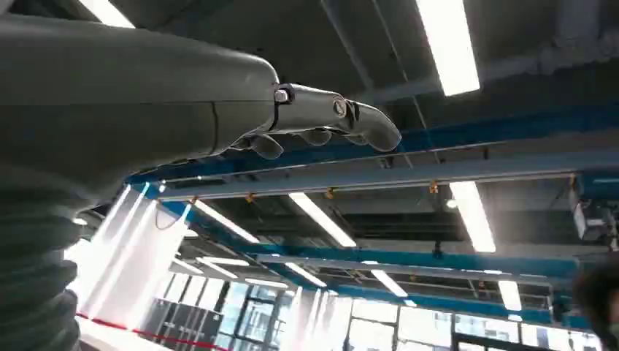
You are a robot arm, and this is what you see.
Question: What depth does the camera see the surface at 594,197 at? Tell me briefly.
Answer: 172 centimeters.

Question: Is the surface at 590,210 or the surface at 115,265 the nearer one? Tell me briefly.
Answer: The surface at 590,210 is closer.

Question: Looking at this photo, what's the depth of the surface at 152,211? Tell me briefly.
Answer: Somewhere near 429 centimeters.

Question: distance camera the surface at 591,183
Tell me briefly.
Answer: It's 171 centimeters away.

Question: How far from the surface at 152,211 is the surface at 594,197? Tell me briefly.
Answer: Straight line: 459 centimeters.

Question: Between the surface at 115,265 and the surface at 590,210, what's the distance? Tell me briefly.
Answer: Roughly 459 centimeters.

